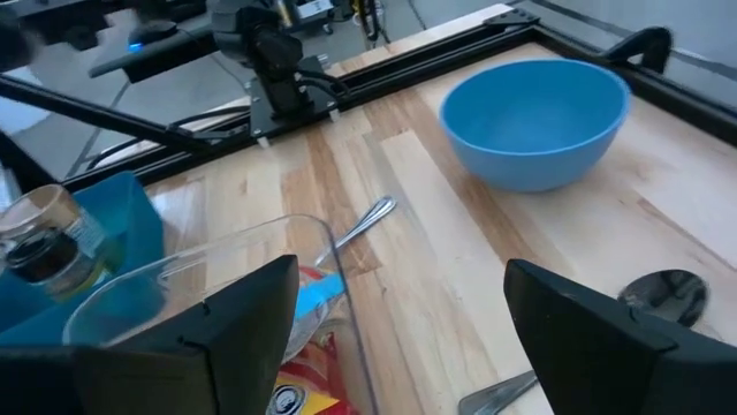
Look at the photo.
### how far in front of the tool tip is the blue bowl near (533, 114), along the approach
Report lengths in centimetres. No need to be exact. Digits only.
29

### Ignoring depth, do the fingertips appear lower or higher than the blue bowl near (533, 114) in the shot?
lower

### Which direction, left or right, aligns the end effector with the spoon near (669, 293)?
right

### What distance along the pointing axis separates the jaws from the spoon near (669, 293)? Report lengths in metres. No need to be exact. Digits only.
0.10

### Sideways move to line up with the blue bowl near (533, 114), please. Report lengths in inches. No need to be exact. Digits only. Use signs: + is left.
-6

